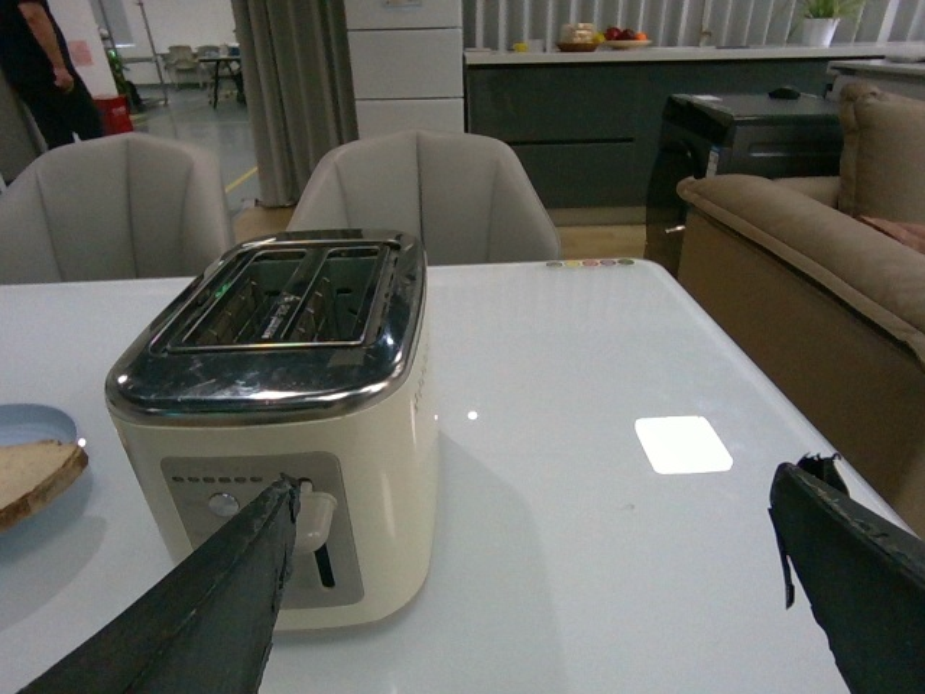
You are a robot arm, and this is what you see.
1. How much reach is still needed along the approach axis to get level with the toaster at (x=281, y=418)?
approximately 13 cm
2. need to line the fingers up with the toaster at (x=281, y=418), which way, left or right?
left
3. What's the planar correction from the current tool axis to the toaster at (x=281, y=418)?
left by 9 cm, down by 8 cm
